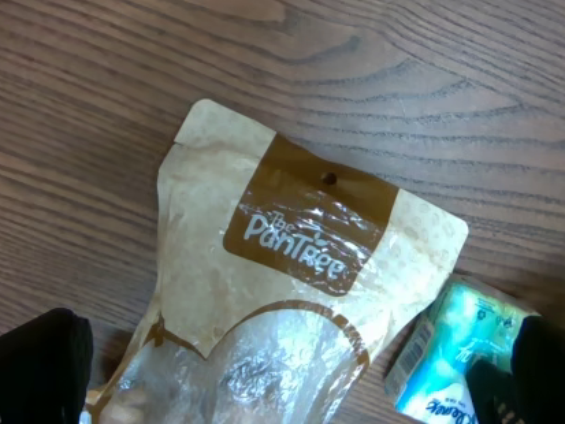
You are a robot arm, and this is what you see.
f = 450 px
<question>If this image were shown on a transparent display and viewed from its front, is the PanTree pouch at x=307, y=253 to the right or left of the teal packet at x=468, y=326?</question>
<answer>Left</answer>
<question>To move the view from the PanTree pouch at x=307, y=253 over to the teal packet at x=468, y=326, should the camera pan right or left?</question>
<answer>Right</answer>
